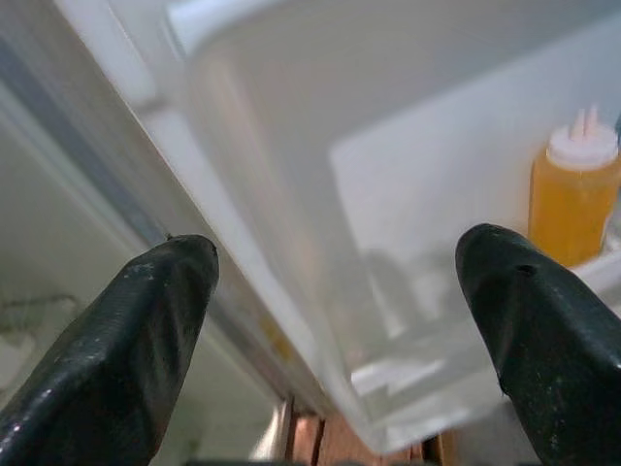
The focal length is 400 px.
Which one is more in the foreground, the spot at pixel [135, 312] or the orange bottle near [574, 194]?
the spot at pixel [135, 312]
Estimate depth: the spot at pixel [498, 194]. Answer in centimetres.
26.9 cm
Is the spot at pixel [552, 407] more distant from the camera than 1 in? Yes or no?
yes
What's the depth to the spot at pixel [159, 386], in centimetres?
7.0 cm
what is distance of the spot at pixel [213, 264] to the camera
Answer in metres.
0.100 m
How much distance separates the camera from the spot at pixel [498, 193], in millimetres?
268 mm
